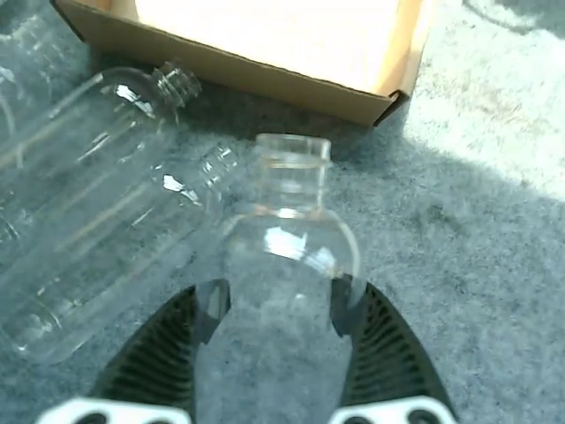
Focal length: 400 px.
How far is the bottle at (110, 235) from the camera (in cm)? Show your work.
Physical span ≈ 5.8 cm
Endpoints: (77, 192), (151, 288)
Span in the image = √((151 − 77)² + (288 − 192)²) = 121 px
Depth = focal length × physical span / span in the image = 400 × 5.8 / 121 = 19.2 cm
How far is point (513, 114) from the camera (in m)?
0.210
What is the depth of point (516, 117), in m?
0.210
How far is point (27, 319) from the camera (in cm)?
18.1
